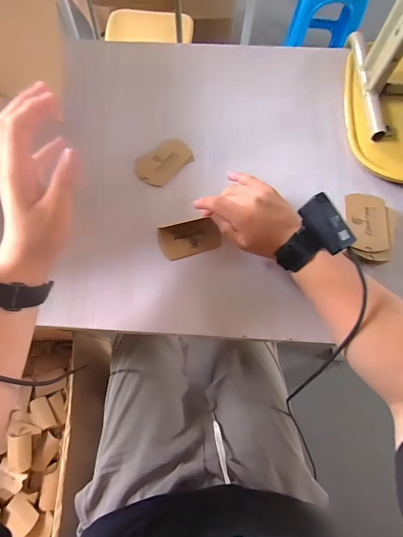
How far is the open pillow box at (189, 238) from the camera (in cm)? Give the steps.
Opposite edges: (159, 246), (220, 232)
Real span ≈ 9.5 cm
Span in the image = √((220 - 159)² + (246 - 232)²) = 63 px
Focal length ≈ 290 px
Depth = focal length × real span / span in the image = 290 × 9.5 / 63 = 43.7 cm
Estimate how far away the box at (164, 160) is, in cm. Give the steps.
Opposite edges: (141, 180), (185, 143)
Real span ≈ 9.8 cm
Span in the image = √((185 - 141)² + (180 - 143)²) = 57 px
Depth = focal length × real span / span in the image = 290 × 9.8 / 57 = 49.9 cm
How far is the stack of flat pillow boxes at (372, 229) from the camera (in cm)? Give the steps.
Opposite edges: (369, 195), (369, 263)
Real span ≈ 10.1 cm
Span in the image = 263 - 195 = 68 px
Depth = focal length × real span / span in the image = 290 × 10.1 / 68 = 43.1 cm
